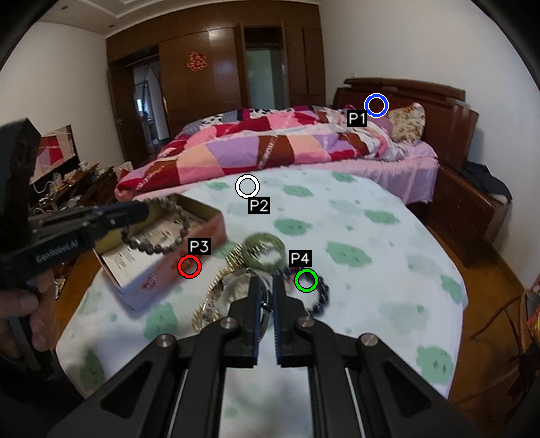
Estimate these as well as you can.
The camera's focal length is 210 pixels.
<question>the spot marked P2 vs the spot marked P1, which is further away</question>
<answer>spot marked P1</answer>
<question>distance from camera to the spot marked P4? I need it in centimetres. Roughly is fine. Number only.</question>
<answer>25</answer>
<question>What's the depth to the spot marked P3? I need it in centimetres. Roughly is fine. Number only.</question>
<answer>28</answer>
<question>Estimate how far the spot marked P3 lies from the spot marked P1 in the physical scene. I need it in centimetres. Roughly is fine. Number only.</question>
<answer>218</answer>
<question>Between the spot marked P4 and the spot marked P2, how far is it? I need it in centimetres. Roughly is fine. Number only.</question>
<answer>29</answer>
